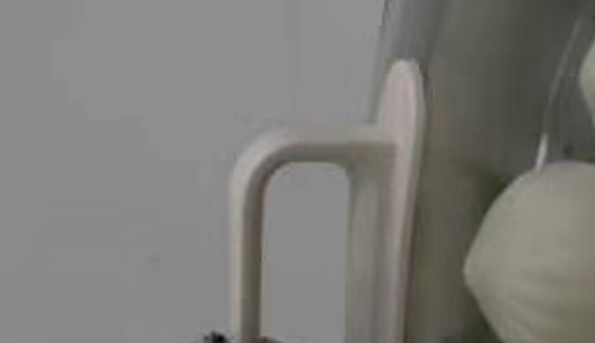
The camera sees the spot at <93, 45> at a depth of 472 mm.
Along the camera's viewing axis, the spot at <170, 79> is 483 mm out.
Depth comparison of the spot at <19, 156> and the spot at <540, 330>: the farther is the spot at <19, 156>.
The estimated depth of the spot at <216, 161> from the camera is 497 mm.
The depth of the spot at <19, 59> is 466 mm.
